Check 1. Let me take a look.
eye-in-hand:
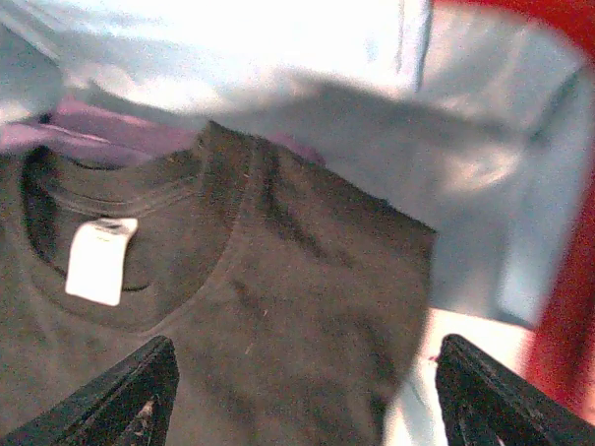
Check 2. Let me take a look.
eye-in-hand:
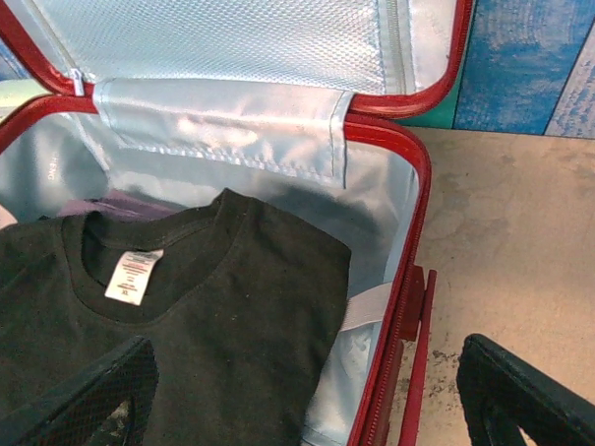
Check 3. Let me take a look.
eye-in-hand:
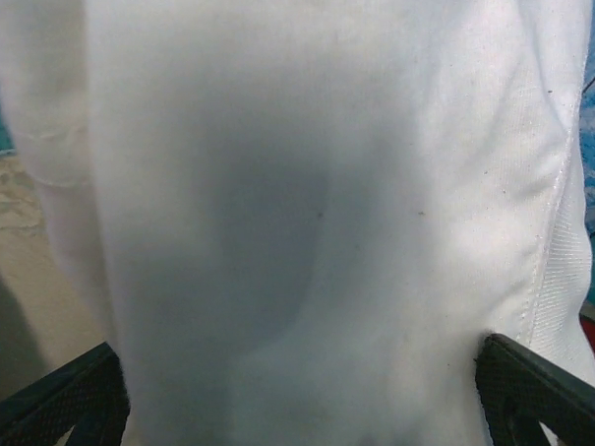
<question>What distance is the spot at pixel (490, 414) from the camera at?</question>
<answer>9 cm</answer>
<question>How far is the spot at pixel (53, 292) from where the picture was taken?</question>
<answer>19 cm</answer>
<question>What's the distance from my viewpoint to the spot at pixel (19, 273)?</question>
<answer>19 cm</answer>
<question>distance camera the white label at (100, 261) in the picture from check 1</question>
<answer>20 cm</answer>
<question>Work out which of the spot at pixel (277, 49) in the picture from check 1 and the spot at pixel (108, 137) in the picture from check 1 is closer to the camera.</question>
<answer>The spot at pixel (277, 49) in the picture from check 1</answer>
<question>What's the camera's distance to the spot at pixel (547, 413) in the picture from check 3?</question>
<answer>7 cm</answer>
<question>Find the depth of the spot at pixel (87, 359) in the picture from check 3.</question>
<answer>8 cm</answer>
